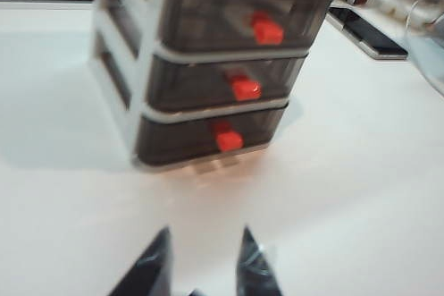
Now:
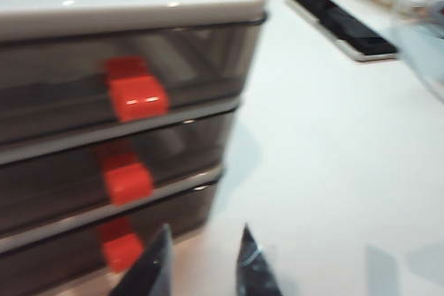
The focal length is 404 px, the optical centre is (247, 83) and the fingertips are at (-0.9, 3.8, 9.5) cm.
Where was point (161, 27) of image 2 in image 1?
out of view
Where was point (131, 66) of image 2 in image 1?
[264, 16]
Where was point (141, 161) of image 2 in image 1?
[252, 80]
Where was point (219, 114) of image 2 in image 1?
[296, 59]
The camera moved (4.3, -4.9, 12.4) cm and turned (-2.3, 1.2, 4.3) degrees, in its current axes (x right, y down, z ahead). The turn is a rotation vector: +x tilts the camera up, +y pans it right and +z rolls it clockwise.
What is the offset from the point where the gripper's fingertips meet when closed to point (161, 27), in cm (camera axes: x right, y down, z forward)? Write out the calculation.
In image 1: out of view, so can't triangulate
Depth: about 14.7 cm
Right of the camera = (x - centre x) * depth / focal length = (161 - 247) * 14.7 / 404 = -3.1 cm
Down from the camera = (y - centre y) * depth / focal length = (27 - 83) * 14.7 / 404 = -2.0 cm
Offset = (right, down, depth) - fingertips = (-3.1, -2.0, 14.7) - (-0.9, 3.8, 9.5) = (-2.2, -5.8, 5.2) cm
Would the fingertips close on that exact spot? no
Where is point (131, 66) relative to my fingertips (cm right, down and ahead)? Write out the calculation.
In image 1: (264, 16)
Lens distortion: small
With the camera's turn undone = (264, 16) rotated by (2.3, -1.2, -4.3) degrees = (250, -2)
Disparity in x = 250 - 131 = 119 px
Pixels from centre = 250 - 247 = 3 px
Depth = (focal length * move right - pixels from centre * move ahead) / disparity = (404 * 4.3 - 3 * 12.4) / 119 = (1737.2 - 37.2) / 119 = 1700 / 119 = 14.3 cm
Right of the camera = (x - centre x) * depth / focal length = (131 - 247) * 14.3 / 404 = -4.1 cm
Down from the camera = (y - centre y) * depth / focal length = (66 - 83) * 14.3 / 404 = -0.6 cm
Offset = (right, down, depth) - fingertips = (-4.1, -0.6, 14.3) - (-0.9, 3.8, 9.5) = (-3.2, -4.4, 4.8) cm
Would the fingertips close on that exact spot? no
